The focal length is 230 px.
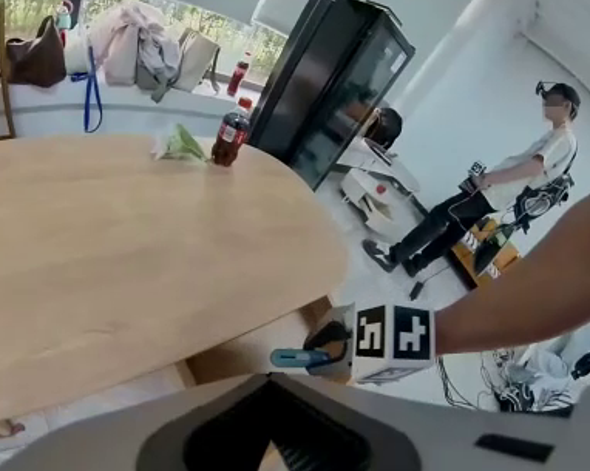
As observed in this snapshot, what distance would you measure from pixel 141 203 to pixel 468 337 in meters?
0.502

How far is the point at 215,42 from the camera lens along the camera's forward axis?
32.60 inches

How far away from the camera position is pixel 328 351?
1.162ft

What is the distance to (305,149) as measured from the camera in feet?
3.630

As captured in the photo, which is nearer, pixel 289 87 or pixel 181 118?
pixel 289 87

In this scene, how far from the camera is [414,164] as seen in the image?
2.310m

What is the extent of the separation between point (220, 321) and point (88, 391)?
0.585ft

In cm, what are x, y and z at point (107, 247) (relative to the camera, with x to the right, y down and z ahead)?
(-25.9, 1.3, 26.3)

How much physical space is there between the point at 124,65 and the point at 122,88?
99mm

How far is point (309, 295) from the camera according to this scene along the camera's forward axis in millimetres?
406

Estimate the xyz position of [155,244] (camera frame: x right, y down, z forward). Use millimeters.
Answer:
(-207, 11, 309)

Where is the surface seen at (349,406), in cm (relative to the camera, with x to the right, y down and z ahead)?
(2.2, 6.2, 7.2)

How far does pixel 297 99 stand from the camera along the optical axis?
929 mm

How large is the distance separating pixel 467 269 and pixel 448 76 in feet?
6.018

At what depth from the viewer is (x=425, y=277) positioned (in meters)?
1.822

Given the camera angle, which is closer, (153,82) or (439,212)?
(153,82)

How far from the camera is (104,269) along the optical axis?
9.52 inches

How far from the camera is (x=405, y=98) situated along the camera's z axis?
2129mm

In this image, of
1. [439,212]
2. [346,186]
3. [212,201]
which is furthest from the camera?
[346,186]

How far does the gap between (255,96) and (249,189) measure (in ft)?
3.603

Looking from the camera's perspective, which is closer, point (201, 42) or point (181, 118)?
point (201, 42)

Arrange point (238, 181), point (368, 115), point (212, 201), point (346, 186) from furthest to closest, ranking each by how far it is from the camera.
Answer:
point (346, 186) → point (368, 115) → point (238, 181) → point (212, 201)

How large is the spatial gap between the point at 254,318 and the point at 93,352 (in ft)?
0.694
